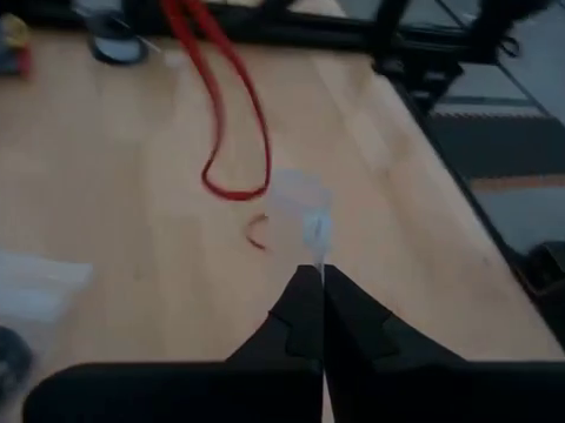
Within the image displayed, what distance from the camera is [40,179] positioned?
0.35m

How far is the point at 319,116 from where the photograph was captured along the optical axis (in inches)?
19.76

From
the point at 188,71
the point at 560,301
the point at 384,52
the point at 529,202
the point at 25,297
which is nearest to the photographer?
the point at 25,297

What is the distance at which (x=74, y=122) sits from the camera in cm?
39.4

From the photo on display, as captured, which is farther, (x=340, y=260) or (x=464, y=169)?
(x=464, y=169)

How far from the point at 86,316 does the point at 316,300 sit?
0.26 meters

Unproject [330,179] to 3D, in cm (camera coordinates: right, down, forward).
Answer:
(5.5, -3.7, 44.0)

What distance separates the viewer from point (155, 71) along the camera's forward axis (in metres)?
0.47

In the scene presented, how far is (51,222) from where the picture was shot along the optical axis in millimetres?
324

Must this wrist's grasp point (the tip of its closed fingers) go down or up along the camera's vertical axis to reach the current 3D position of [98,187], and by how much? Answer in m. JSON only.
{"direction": "up", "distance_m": 0.042}

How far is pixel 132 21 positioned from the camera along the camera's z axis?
18.59 inches

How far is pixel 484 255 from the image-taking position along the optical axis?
0.43 metres

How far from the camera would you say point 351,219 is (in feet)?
1.35

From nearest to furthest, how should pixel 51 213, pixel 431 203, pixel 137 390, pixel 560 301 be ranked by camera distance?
pixel 137 390 < pixel 51 213 < pixel 560 301 < pixel 431 203

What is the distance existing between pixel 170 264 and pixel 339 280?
0.26m

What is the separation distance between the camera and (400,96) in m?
0.58

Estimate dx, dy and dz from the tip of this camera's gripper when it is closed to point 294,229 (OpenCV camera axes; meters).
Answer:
(0.001, -0.002, 0.276)

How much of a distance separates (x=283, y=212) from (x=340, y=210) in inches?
2.60

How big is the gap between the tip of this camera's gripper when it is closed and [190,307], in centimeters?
22.8

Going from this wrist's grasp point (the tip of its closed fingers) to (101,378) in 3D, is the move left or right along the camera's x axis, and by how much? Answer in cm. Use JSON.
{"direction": "left", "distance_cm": 2.8}

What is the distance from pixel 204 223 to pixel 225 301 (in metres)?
0.08

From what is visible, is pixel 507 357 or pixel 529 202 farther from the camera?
pixel 529 202

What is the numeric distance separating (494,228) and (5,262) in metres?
0.50

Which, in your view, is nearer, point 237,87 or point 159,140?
point 159,140

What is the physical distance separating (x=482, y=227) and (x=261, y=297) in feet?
0.96

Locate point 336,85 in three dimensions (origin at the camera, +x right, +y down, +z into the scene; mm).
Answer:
(78, -185, 556)

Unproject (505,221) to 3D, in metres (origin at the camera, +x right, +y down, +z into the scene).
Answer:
(0.932, 0.042, 1.571)
